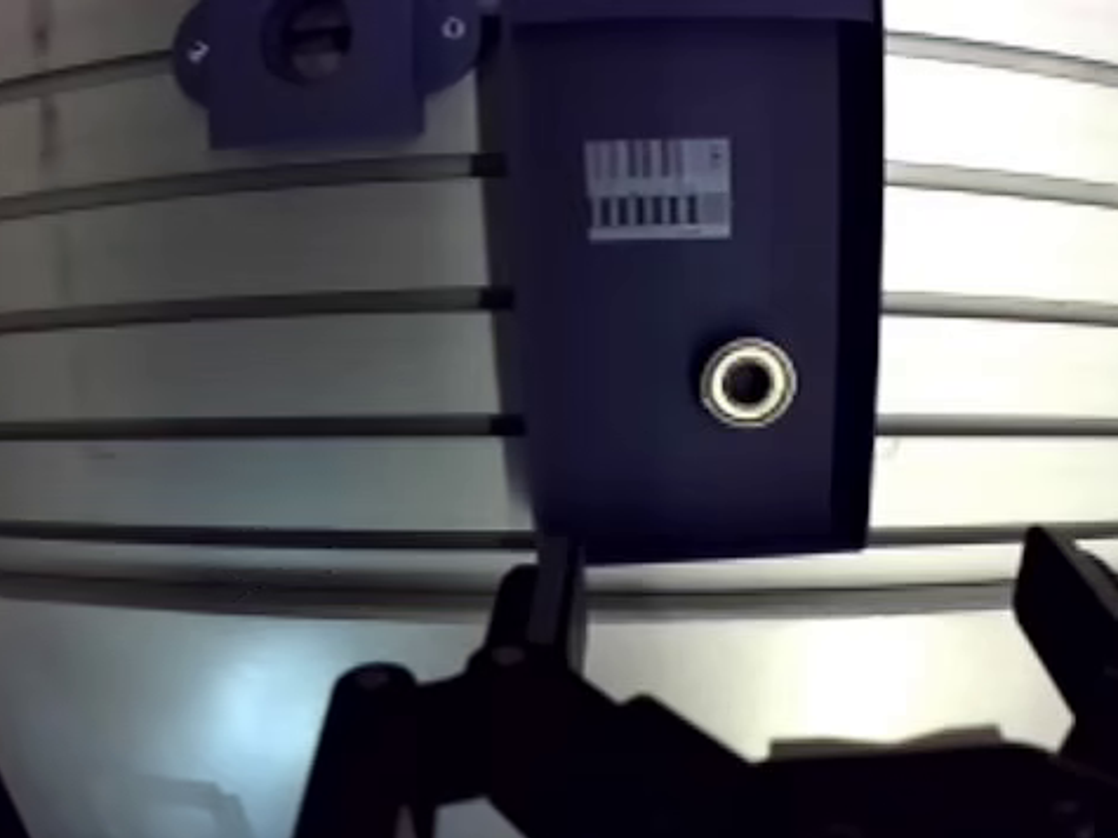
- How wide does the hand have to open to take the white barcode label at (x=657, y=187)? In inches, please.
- 1.4 inches.
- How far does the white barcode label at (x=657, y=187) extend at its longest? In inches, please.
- 2.0 inches.
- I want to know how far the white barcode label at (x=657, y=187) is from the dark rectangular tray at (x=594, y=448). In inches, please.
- 4.0 inches.
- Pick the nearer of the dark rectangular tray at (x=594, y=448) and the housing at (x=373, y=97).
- The housing.
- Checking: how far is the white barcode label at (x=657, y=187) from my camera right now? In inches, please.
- 12.2 inches.
